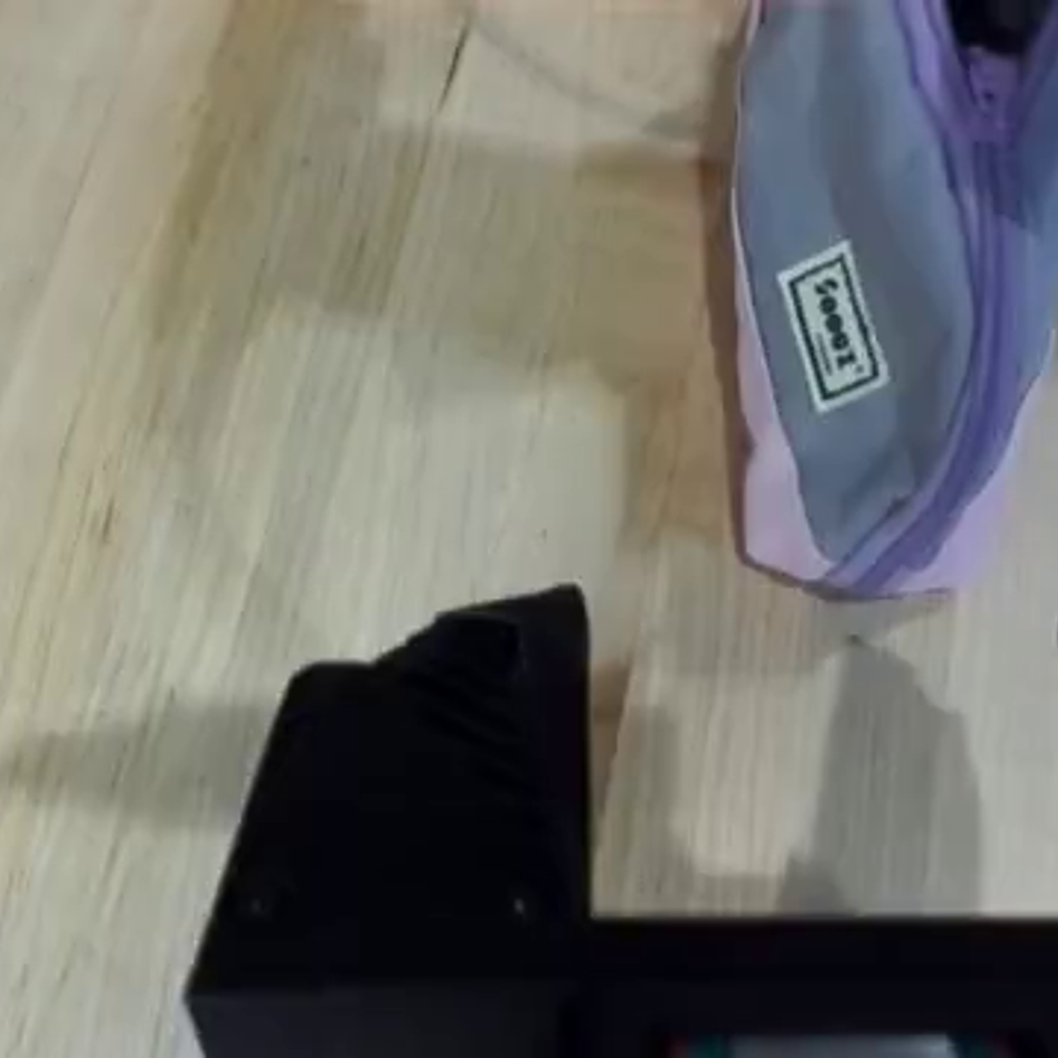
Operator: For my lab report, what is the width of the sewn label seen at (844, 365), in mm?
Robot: 19
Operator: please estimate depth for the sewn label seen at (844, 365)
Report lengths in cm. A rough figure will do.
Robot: 27
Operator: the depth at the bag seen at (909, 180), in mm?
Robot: 252
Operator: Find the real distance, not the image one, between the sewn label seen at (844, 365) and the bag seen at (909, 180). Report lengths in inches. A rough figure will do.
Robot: 2
